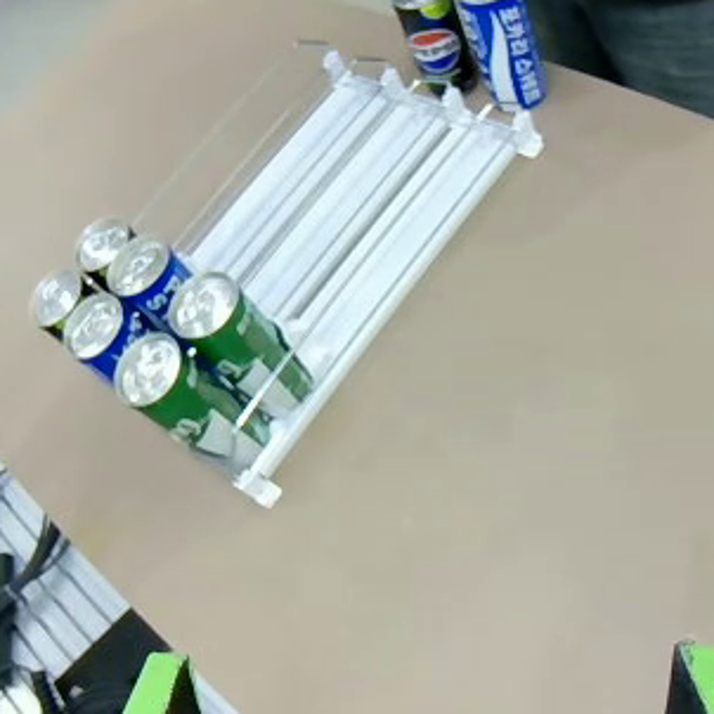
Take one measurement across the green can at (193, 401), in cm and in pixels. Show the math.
Real size ≈ 4.3 cm
Endpoints: (169, 428), (211, 381)
Size in pixels = √((211 - 169)² + (428 - 381)²) = 63 px
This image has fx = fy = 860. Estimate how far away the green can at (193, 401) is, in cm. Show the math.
Distance = focal length × real size / size in pixels = 860 × 4.3 / 63 = 58.7 cm
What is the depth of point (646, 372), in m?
0.60
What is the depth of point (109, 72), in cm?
95.5
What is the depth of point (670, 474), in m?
0.57
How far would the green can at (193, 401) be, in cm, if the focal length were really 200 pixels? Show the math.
Distance = focal length × real size / size in pixels = 200 × 4.3 / 63 = 13.7 cm
